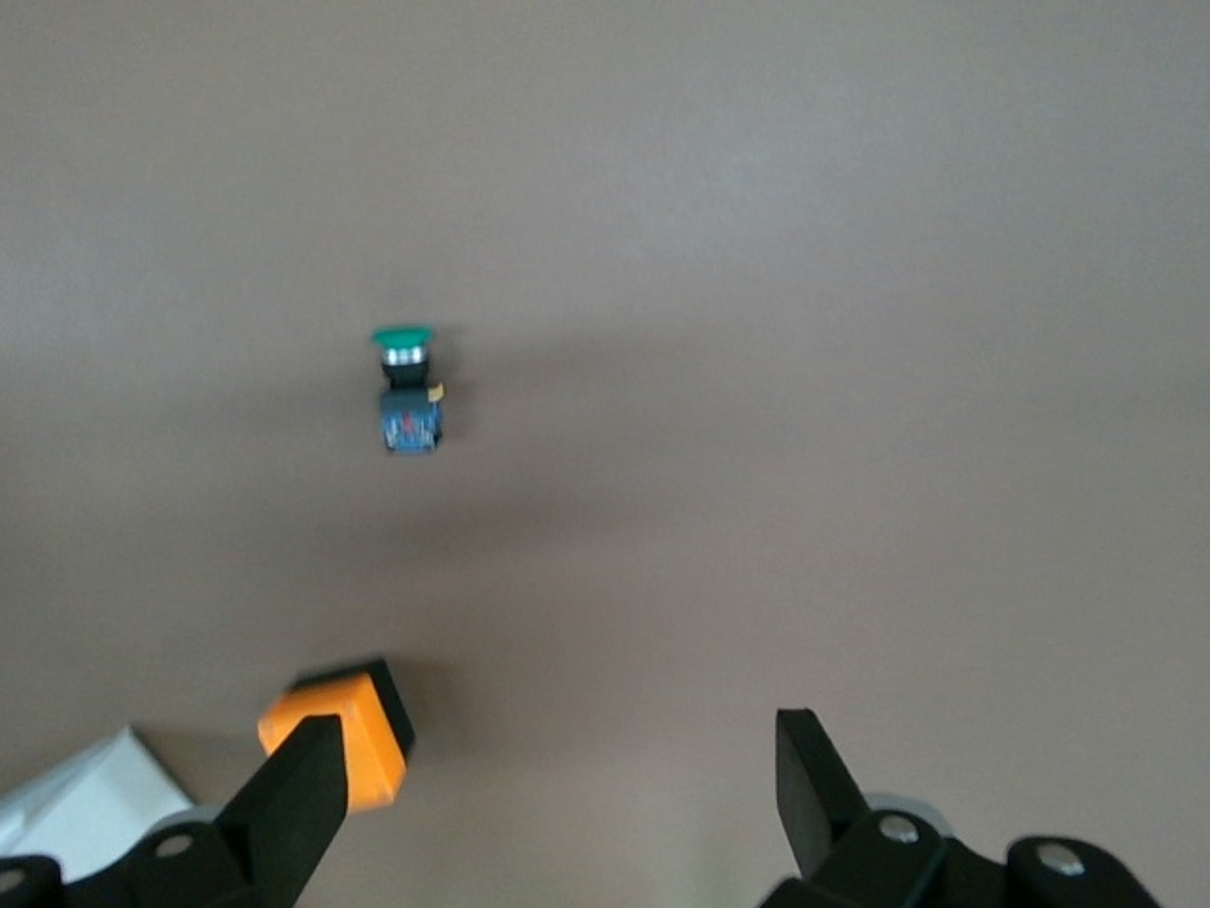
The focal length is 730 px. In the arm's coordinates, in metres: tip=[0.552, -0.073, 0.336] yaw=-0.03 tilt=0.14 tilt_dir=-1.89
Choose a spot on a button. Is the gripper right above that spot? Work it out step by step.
Button: at (403, 392)
Where the gripper would land: (607, 421)
Error right in the image ≈ -0.132 m
Error up in the image ≈ 0.024 m
Image right, in the arm's axes = (cos(yaw), sin(yaw)) = (cos(-0.03), sin(-0.03)) = (1.000, -0.030)
Image up, in the arm's axes = (-sin(yaw), cos(yaw)) = (0.030, 1.000)
Move = error right * image right + error up * image up = -0.132 * (1.000, -0.030) + 0.024 * (0.030, 1.000) = (-0.131, 0.028) m
Goal = tip + move = (0.552, -0.073) + (-0.131, 0.028) = (0.421, -0.045) m
Length of the move = sqrt((-0.131)^2 + 0.028^2) = 0.134 m
Lined up (within 0.02 m)? 0.134 >= 0.02, so no
